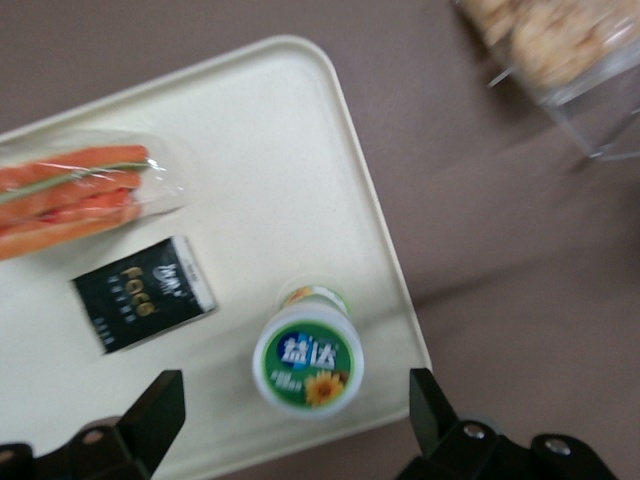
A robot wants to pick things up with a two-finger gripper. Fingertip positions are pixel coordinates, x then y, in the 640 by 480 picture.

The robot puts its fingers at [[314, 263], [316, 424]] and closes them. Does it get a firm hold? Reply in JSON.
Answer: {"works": true}

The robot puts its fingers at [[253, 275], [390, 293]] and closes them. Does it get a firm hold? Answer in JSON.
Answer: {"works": false, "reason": "slips"}

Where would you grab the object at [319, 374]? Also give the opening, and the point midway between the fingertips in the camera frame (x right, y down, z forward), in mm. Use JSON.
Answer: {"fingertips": [[242, 334], [378, 356]], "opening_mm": 74, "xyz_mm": [-8, 57, 209]}

